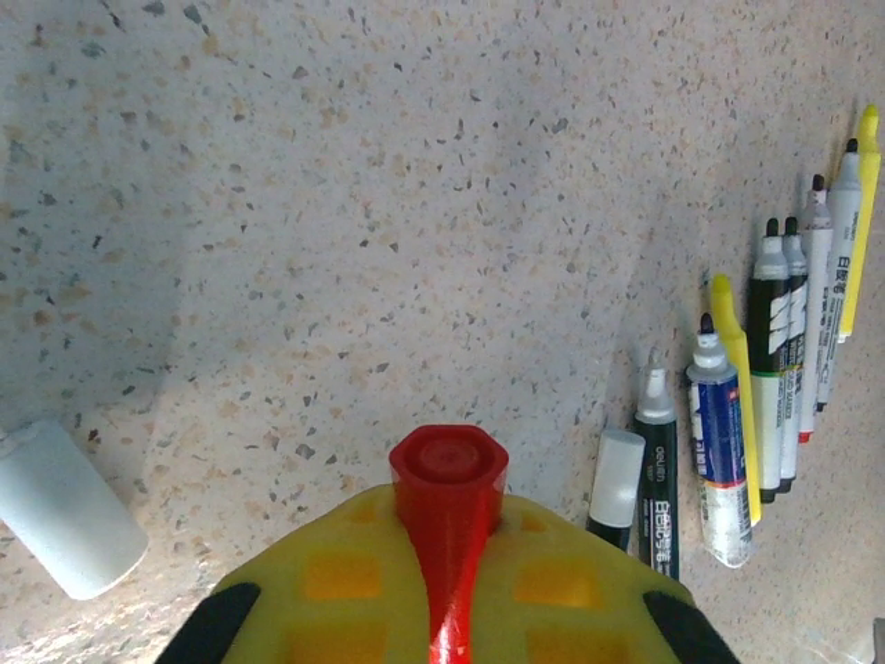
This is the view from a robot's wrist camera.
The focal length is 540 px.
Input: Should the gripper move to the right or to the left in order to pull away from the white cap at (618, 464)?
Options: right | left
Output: left
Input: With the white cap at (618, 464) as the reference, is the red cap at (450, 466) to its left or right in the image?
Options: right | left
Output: left
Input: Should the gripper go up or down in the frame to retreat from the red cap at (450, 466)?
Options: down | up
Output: down
